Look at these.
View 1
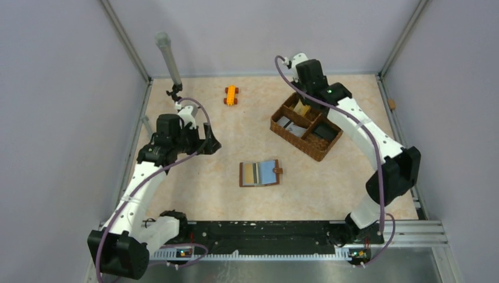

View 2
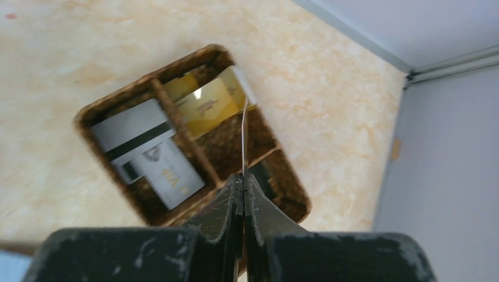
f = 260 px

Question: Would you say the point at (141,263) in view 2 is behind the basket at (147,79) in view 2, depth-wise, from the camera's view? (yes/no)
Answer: No

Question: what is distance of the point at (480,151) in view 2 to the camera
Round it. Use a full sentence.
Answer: From the lens, the point at (480,151) in view 2 is about 0.43 m away.

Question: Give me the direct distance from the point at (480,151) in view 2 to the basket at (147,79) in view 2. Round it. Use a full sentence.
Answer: The 3D distance between the point at (480,151) in view 2 and the basket at (147,79) in view 2 comes to 0.54 m.

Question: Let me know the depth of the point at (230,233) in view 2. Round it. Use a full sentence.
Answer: The point at (230,233) in view 2 has a depth from the camera of 0.07 m.

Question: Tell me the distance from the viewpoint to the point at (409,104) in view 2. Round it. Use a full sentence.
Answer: The distance from the camera to the point at (409,104) in view 2 comes out to 0.59 m.

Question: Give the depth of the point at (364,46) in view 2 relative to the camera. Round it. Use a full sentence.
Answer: The point at (364,46) in view 2 has a depth from the camera of 0.51 m.

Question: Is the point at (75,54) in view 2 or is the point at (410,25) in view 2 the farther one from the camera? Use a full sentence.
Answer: Comparing how far the point at (75,54) in view 2 and the point at (410,25) in view 2 are from the camera, the farther is the point at (410,25) in view 2.

